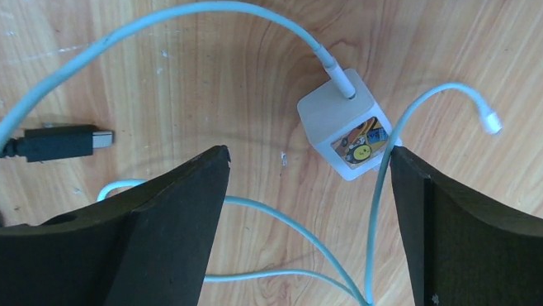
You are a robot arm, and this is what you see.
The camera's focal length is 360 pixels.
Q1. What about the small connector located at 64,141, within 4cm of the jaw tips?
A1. no

